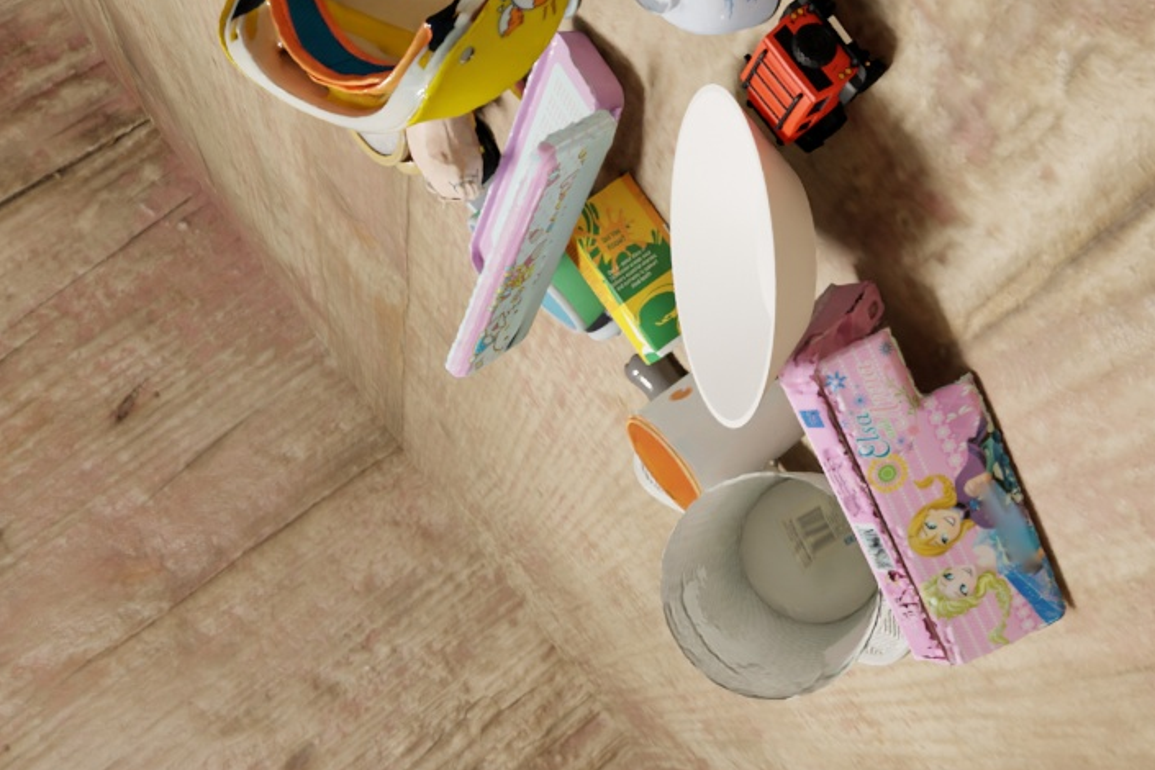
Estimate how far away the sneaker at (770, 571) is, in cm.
108.5
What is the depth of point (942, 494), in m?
0.789
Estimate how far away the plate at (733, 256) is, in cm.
77.1
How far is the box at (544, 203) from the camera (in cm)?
95.9
